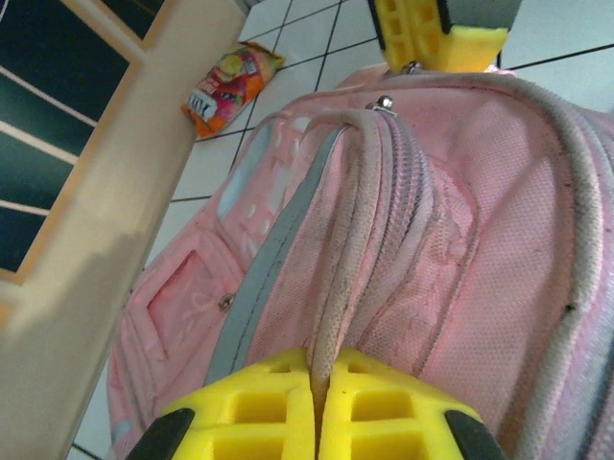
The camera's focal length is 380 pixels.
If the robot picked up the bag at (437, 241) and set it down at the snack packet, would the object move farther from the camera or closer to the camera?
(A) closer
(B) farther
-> B
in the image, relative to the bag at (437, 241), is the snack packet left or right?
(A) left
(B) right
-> A
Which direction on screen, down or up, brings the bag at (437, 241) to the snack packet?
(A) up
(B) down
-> A
